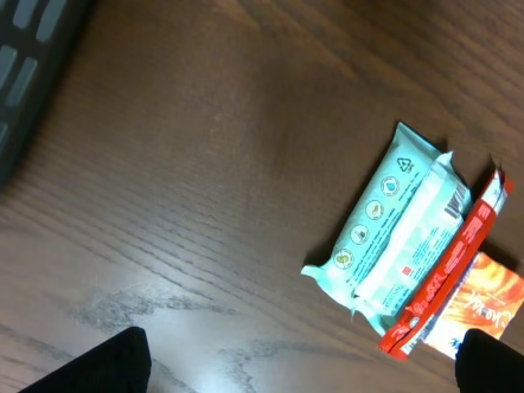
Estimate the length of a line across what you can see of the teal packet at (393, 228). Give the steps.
Real size ≈ 12.2 cm
Endpoints: (343, 304), (443, 154)
Size in pixels = √((443 - 343)² + (304 - 154)²) = 180 px
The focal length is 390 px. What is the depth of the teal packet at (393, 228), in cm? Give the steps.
Depth = focal length × real size / size in pixels = 390 × 12.2 / 180 = 26.4 cm
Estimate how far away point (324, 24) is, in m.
0.26
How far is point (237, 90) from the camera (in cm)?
25.5
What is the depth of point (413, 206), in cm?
25.3
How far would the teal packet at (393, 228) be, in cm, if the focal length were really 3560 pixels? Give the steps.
Depth = focal length × real size / size in pixels = 3560 × 12.2 / 180 = 241.3 cm
